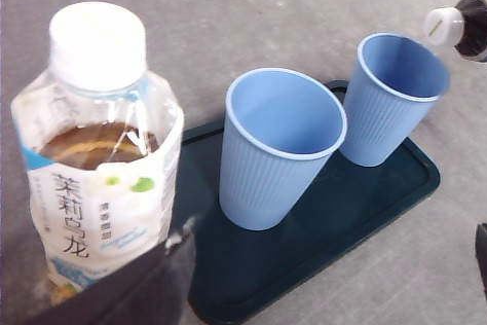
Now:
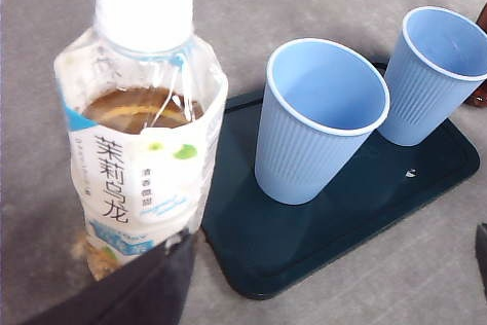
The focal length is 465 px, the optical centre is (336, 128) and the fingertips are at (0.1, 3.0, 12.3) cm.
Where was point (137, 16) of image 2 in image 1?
[91, 59]
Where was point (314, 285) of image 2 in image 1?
[282, 309]
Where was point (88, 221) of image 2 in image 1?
[49, 258]
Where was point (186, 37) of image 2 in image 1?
[139, 75]
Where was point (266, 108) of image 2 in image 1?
[227, 137]
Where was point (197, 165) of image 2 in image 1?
[156, 196]
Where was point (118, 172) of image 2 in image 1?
[76, 207]
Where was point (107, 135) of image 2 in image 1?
[64, 172]
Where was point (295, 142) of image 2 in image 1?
[256, 169]
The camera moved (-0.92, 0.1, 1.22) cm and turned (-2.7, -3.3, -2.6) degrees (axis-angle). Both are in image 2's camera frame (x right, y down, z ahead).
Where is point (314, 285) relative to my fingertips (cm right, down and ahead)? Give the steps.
Match in image 1: (282, 309)
Lens distortion: small
Without the rotation = (282, 309) rotated by (2.7, 3.3, 2.6) degrees = (302, 281)
Shift in x = 302 − 314 = -12 px
Pixels from centre = 302 − 336 = -34 px
Depth = (focal length × move right − pixels from centre × move ahead) ÷ shift = (465 × (-0.92) − (-34) × 1.22) ÷ (-12) = (-427.8 − (-41.48)) ÷ (-12) = -386.32 ÷ (-12) = 32.2 cm
Right of the camera = (x − centre x) × depth ÷ focal length = (314 − 336) × 32.2 ÷ 465 = -1.5 cm
Down from the camera = (y − centre y) × depth ÷ focal length = (285 − 128) × 32.2 ÷ 465 = 10.9 cm
From the fingertips = (right, down, depth) − fingertips = (-1.5, 10.9, 32.2) − (0.1, 3.0, 12.3) = (-1.6, 7.9, 19.9) cm
Between the fingers? no
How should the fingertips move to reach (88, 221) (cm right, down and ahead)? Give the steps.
Match in image 1: (49, 258)
Lens distortion: small
Without the rotation = (49, 258) rotated by (2.7, 3.3, 2.6) degrees = (83, 219)
Shift in x = 83 − 88 = -5 px, too small to triangulate
Depth by eye ≈ 23.0 cm
Right of the camera ≈ -12.1 cm
Down from the camera ≈ 4.6 cm
From the fingertips = (right, down, depth) − fingertips = (-12.1, 4.6, 23.0) − (0.1, 3.0, 12.3) = (-12.2, 1.6, 10.7) cm
Between the fingers? no
